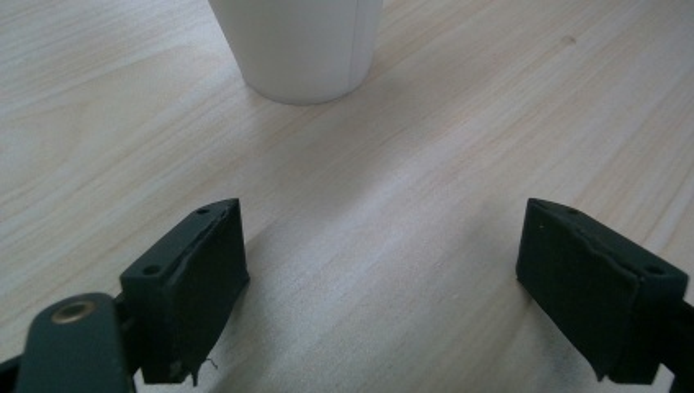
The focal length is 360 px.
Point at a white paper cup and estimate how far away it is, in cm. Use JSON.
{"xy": [301, 41], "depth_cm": 10.9}
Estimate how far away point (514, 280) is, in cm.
10.3
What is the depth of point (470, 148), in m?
0.126
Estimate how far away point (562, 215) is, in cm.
7.9
